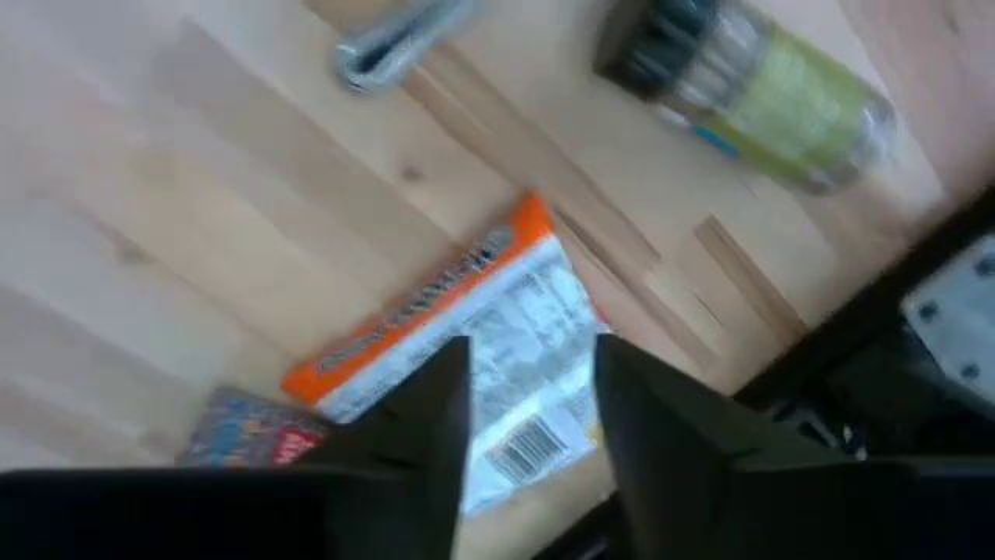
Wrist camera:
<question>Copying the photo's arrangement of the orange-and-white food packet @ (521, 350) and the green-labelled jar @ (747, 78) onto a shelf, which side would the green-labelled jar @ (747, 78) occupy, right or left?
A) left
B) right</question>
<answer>B</answer>
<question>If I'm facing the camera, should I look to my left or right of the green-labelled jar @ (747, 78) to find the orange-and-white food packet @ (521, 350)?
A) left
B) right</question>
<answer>B</answer>
